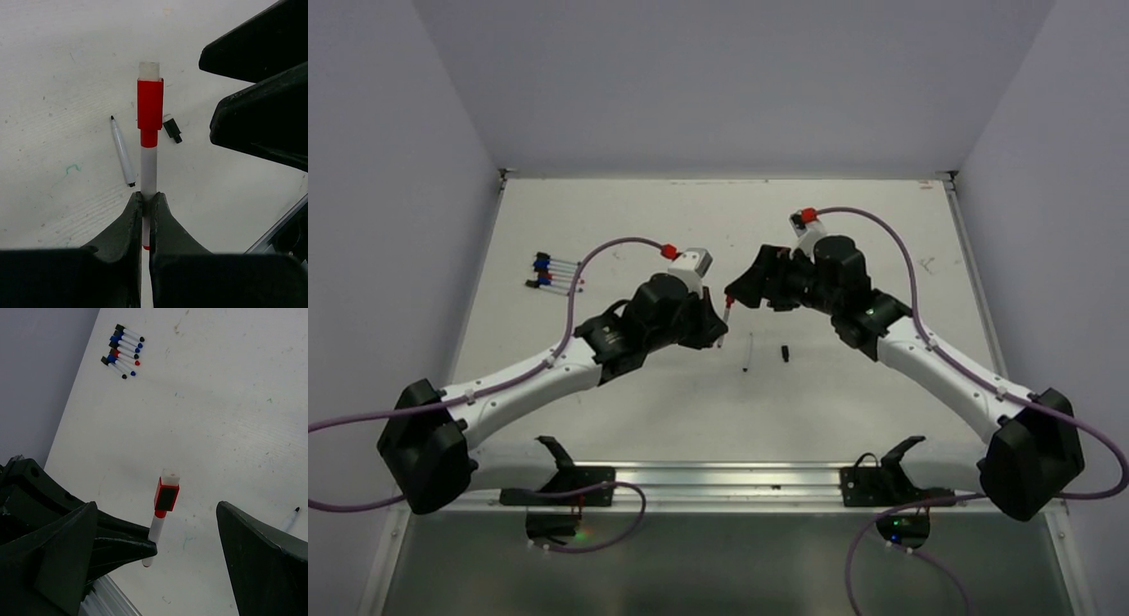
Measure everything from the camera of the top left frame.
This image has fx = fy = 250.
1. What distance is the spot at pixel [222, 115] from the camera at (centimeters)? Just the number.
7
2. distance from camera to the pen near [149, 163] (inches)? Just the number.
5
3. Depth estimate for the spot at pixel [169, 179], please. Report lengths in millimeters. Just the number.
329
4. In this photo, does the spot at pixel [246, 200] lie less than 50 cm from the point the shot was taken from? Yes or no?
yes
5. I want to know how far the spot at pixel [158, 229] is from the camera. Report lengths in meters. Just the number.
0.09
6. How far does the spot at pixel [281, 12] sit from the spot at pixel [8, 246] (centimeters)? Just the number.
29
